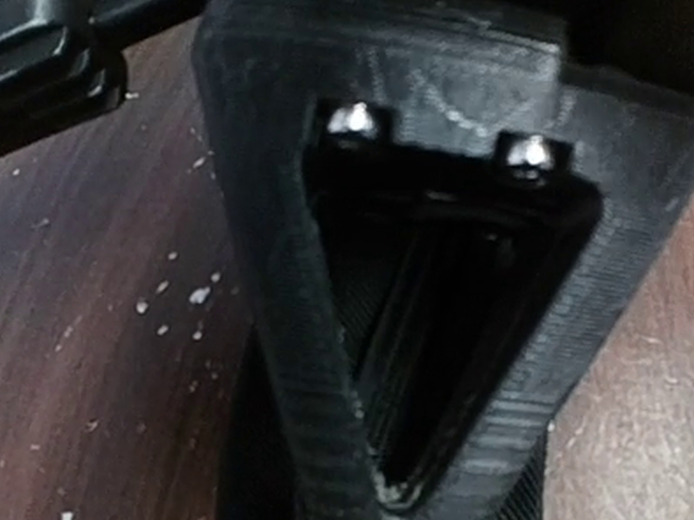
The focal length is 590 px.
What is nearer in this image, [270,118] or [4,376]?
[270,118]

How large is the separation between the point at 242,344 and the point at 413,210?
6.5 centimetres

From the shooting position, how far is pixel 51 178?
0.589ft

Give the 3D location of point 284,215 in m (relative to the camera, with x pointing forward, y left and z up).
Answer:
(0.067, 0.007, 0.005)

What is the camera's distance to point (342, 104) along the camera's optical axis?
65 millimetres

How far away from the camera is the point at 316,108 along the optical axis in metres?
0.06

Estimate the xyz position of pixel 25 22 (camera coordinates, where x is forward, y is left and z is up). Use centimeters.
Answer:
(7.1, 4.5, 3.4)

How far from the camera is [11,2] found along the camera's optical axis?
0.232ft

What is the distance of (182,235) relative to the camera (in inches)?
6.14

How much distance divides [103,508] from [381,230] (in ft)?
0.28

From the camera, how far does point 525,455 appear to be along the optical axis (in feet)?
0.23

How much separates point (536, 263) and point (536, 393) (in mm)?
17

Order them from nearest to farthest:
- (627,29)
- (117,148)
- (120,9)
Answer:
(627,29)
(120,9)
(117,148)

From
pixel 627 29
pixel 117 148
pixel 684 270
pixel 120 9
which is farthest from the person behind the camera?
pixel 117 148

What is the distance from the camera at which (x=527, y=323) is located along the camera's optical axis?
0.07 m

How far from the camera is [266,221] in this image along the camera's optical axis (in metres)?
0.07

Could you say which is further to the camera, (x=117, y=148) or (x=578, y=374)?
(x=117, y=148)

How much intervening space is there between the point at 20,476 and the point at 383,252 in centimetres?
10.1

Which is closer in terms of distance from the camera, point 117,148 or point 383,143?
point 383,143

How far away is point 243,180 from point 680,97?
0.05m

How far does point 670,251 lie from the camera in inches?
5.37

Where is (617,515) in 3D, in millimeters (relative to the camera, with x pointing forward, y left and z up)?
(99, -52, -49)

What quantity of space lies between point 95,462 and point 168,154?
9.7 centimetres
